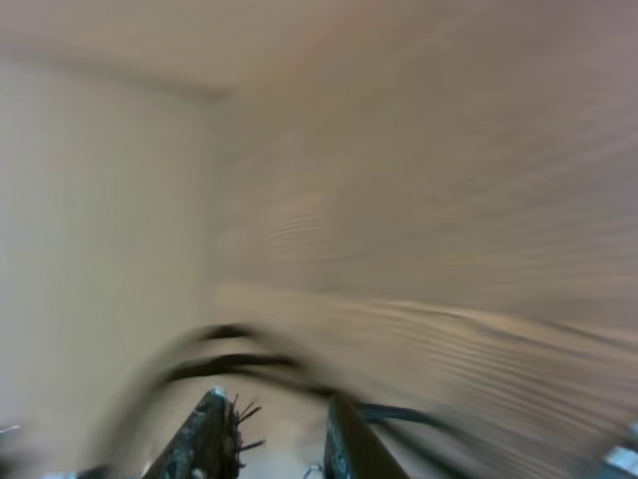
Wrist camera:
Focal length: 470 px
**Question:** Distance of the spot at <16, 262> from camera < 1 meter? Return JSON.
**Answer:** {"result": true}

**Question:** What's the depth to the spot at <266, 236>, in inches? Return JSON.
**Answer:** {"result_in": 27.1}

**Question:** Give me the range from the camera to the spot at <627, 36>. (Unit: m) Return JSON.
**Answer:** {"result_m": 0.262}

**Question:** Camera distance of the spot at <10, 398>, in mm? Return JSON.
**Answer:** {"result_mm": 739}

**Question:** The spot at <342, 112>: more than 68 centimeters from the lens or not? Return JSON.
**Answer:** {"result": false}

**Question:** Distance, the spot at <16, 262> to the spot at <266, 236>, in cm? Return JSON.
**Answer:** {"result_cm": 43.9}

